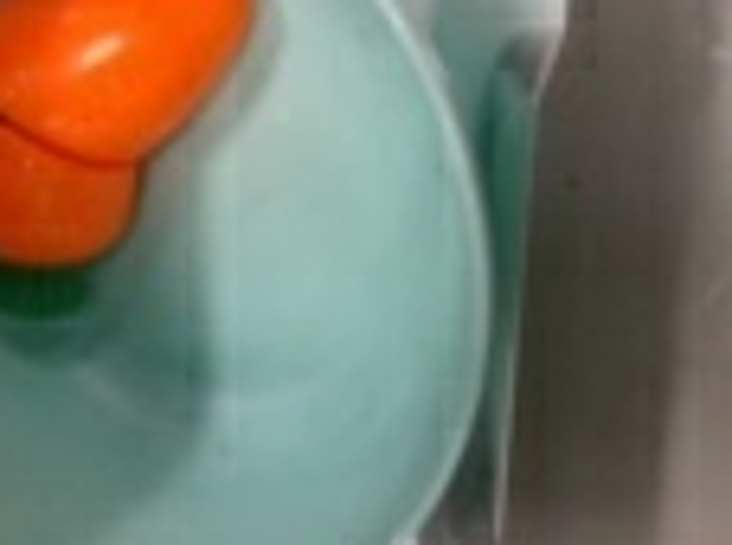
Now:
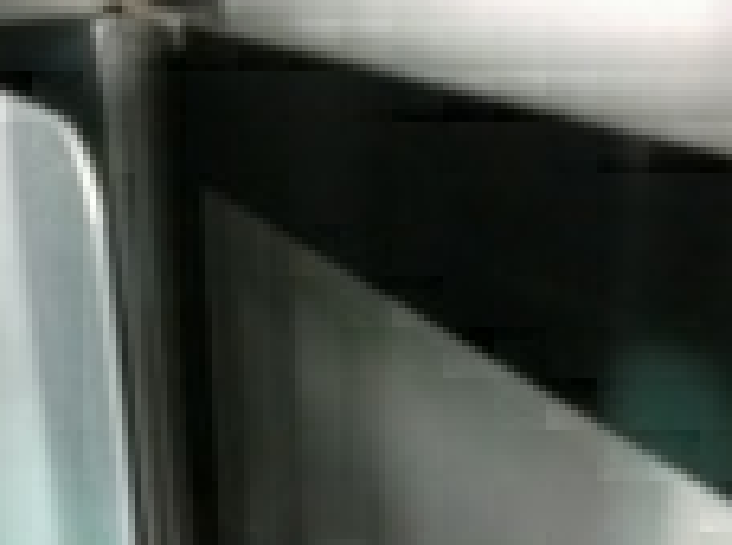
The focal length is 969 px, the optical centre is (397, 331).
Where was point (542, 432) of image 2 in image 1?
out of view
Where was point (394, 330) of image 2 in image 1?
out of view
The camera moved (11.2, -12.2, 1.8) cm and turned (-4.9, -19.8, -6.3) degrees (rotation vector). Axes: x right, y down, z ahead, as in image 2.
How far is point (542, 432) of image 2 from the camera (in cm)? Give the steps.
Match in image 1: out of view, so can't triangulate
Depth by eye ~ 16.1 cm
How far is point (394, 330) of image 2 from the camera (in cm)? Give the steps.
Match in image 1: out of view, so can't triangulate
Depth by eye ~ 17.8 cm
